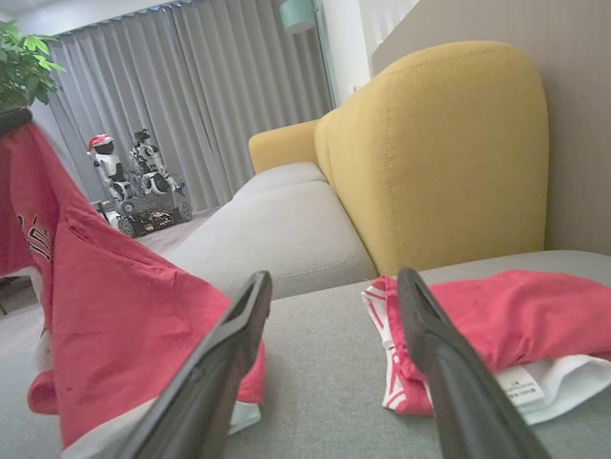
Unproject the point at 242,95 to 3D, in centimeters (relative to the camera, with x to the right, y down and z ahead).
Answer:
(-67.3, -145.2, 359.5)

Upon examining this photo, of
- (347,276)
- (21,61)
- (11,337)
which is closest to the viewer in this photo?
(347,276)

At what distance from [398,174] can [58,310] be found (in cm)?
46.4

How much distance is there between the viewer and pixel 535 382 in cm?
19.2

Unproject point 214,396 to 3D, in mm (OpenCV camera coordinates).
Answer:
(-20, 36, 66)

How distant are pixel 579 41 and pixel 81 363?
705 millimetres

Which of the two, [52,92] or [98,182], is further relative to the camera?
[98,182]

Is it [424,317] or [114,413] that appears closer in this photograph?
[424,317]

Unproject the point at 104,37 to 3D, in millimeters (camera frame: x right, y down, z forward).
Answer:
(-2042, -1942, 3422)

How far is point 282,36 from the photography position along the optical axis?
344.9 centimetres

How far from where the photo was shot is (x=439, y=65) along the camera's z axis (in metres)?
0.488

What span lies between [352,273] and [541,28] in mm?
537

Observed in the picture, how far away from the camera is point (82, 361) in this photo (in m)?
0.218

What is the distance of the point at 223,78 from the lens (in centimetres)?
354.9

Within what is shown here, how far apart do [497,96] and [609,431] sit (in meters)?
0.469

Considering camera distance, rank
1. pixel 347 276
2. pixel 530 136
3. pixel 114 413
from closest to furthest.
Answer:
1. pixel 114 413
2. pixel 530 136
3. pixel 347 276

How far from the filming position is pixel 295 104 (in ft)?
11.893

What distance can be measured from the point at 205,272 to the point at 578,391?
2.103ft

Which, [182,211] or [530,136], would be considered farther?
[182,211]

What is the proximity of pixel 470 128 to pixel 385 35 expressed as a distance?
140.9 cm

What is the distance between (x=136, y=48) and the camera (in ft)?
11.335

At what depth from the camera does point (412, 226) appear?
54.0 cm

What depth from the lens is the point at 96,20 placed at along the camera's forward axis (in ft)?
10.744
